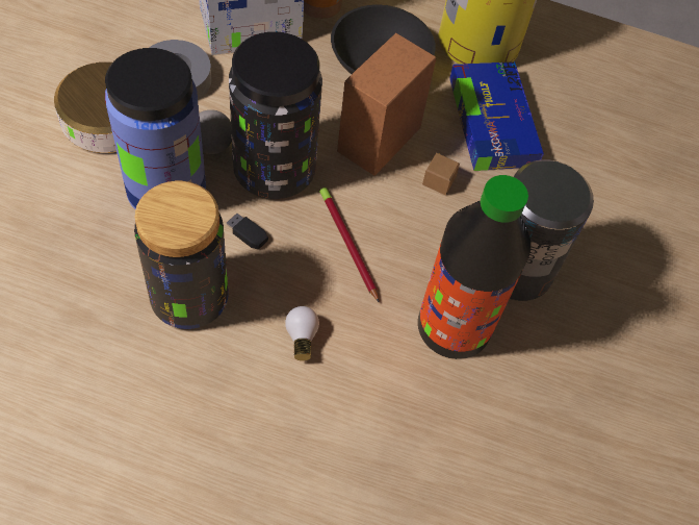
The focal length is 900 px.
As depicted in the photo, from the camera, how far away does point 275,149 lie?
0.743 meters

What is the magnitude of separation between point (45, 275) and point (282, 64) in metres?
0.263

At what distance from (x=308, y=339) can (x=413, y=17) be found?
37.2 centimetres

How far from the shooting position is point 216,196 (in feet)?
2.649

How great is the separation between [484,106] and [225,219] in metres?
0.272

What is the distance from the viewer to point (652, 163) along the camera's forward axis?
0.870m

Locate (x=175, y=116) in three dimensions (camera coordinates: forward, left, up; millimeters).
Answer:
(683, 131, 110)

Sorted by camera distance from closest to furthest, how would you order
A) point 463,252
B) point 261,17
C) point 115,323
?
point 463,252
point 115,323
point 261,17

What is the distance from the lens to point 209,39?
0.886 meters

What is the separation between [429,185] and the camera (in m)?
0.828

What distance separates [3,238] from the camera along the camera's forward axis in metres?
0.768

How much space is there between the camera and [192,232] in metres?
0.637

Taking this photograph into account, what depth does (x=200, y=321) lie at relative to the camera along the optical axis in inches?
28.53

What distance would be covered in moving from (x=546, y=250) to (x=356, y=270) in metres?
0.170

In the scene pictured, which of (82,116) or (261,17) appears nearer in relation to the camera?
(82,116)

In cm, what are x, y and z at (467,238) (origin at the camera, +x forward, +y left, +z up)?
(62.1, -8.2, 1.7)

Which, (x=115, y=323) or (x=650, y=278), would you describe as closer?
(x=115, y=323)

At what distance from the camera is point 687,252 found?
81.7cm

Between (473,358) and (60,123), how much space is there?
1.380 feet

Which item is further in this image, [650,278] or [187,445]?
[650,278]

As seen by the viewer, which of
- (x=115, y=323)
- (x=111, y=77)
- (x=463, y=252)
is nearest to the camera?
(x=463, y=252)

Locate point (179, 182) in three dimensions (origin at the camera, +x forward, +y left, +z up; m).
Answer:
(0.658, 0.124, 0.058)

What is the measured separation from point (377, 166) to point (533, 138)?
0.504 feet
